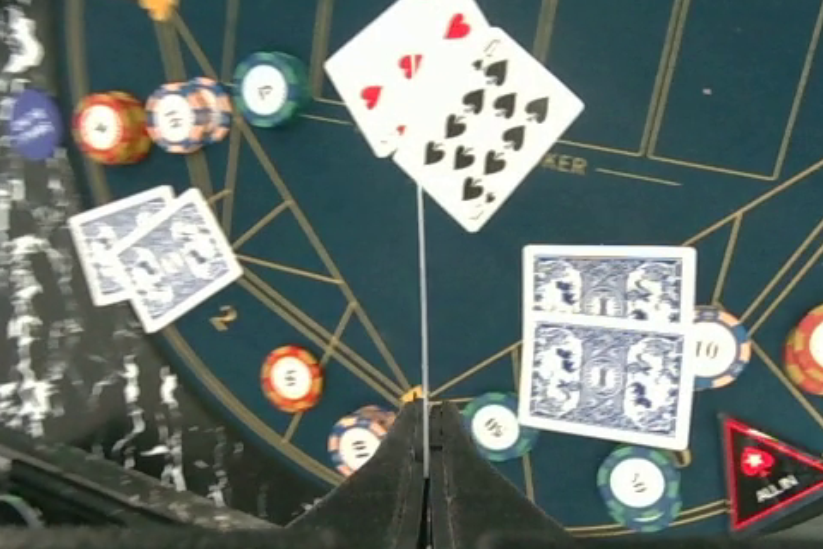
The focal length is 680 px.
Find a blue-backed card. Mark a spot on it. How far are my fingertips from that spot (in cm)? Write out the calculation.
Where the fingertips would meet: at (429, 419), depth ≈ 14.9 cm
Blue-backed card: at (600, 378), depth ≈ 35.1 cm
Forward = object depth − fingertip depth = 35.1 − 14.9 = 20.2 cm
Right of the fingertips ≈ 8.7 cm
Down from the fingertips ≈ 0.6 cm
Distance = √(forward² + right² + down²) = √(20.2² + 8.7² + 0.6²) = 22.0 cm
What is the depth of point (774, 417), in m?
0.34
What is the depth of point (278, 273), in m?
0.42
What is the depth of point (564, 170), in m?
0.35
